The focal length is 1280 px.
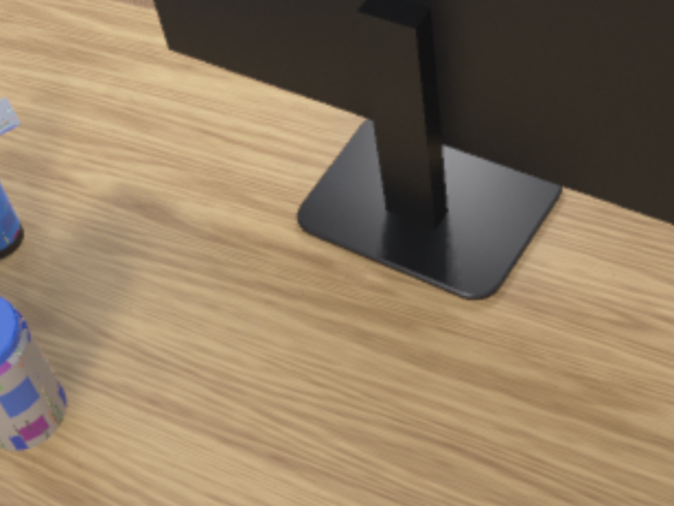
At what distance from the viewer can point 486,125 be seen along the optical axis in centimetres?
116.3

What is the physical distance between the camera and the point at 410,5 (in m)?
1.086

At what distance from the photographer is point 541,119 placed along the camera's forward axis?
1.119 meters

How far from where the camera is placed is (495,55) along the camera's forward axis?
1087 mm

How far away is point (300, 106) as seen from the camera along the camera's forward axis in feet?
4.656

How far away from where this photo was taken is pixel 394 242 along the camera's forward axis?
1.282 metres

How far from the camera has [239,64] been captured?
50.95 inches

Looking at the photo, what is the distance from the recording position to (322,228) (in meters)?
1.302

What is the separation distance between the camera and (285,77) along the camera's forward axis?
1269 mm

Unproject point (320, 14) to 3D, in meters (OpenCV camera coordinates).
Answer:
(-0.015, -0.213, 1.164)

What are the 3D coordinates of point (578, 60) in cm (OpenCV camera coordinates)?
(18.3, -14.9, 104.1)
